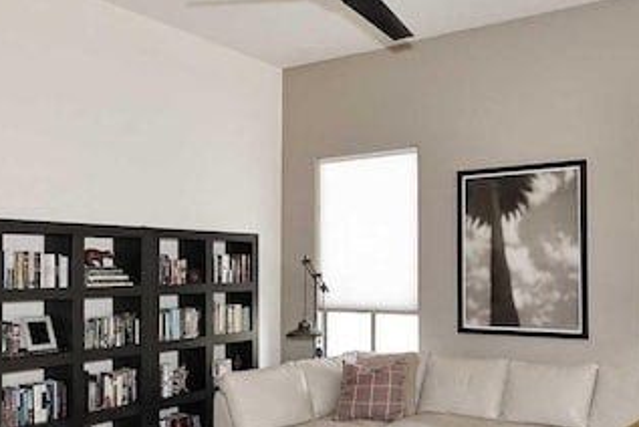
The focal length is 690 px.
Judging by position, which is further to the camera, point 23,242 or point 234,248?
point 234,248

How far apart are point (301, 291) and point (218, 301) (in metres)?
0.85

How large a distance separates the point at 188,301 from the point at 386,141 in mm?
2143

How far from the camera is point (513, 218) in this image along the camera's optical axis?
521 cm

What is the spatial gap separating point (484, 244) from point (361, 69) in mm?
2008

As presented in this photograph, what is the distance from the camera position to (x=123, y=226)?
5416mm

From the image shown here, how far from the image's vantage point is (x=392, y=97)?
19.8 feet

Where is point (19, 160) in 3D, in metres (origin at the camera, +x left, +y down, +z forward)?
(1.96, -0.34, 4.95)

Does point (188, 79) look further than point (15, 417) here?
Yes

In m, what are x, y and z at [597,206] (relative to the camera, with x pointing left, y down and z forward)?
(-2.02, -0.05, 4.78)

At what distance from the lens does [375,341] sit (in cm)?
611

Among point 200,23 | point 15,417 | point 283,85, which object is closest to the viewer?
point 15,417

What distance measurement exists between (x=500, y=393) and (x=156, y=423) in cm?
259

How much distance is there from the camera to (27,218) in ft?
16.3

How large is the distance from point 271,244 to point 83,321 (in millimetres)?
2148

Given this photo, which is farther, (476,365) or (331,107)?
(331,107)

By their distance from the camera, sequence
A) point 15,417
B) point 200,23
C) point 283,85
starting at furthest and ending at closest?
point 283,85
point 200,23
point 15,417

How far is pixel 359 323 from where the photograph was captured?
6.24m

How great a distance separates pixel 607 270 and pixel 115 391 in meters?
3.64

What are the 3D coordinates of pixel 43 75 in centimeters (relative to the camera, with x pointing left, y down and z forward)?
(185, -93, 511)

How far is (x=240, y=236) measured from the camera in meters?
6.15

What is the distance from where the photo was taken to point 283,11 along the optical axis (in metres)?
5.42

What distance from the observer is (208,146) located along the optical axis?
6.20 metres
